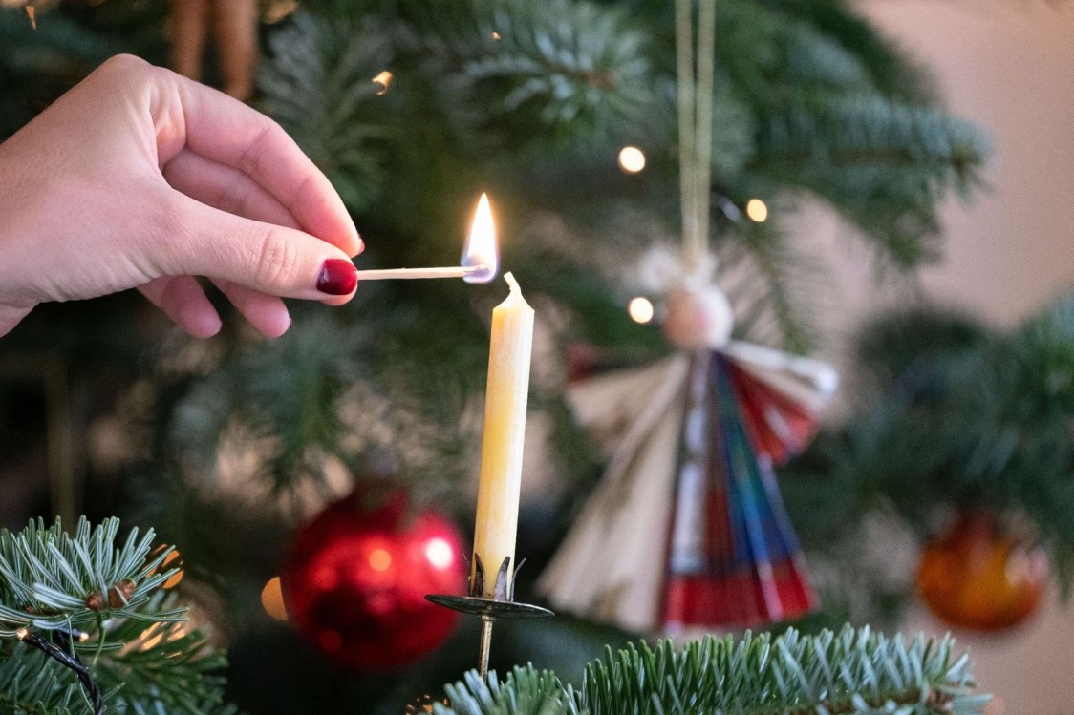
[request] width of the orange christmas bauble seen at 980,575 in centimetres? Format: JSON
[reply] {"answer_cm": 6.1}
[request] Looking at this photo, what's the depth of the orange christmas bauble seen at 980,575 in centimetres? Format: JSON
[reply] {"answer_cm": 83.7}
